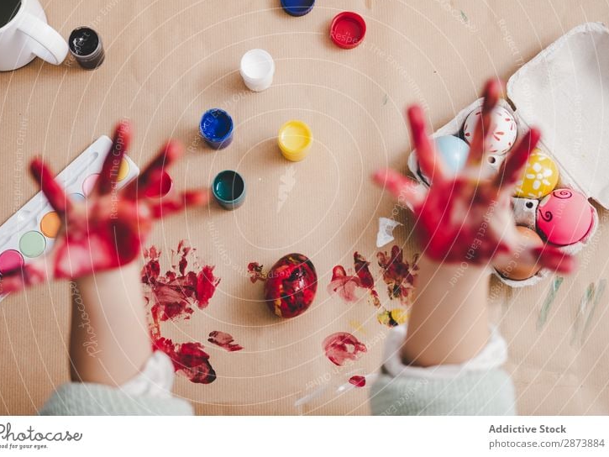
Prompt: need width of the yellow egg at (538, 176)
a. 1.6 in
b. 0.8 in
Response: a

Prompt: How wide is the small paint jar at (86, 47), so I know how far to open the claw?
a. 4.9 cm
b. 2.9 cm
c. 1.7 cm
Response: b

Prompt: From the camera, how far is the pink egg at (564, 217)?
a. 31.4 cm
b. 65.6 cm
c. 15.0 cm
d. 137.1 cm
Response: b

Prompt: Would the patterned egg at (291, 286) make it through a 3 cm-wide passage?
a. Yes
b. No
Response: b

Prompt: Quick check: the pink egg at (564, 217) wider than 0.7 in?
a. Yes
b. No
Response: a

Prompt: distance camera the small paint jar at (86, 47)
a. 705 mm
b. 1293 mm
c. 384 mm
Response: a

